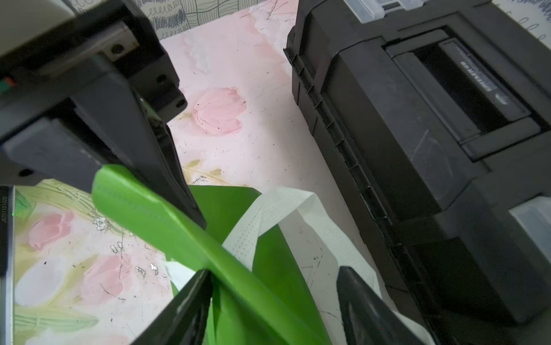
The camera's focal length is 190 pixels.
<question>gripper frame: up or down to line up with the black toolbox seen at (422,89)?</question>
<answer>It's up.</answer>
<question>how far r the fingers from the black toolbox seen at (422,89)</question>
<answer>Around 18.5 cm to the black toolbox.</answer>
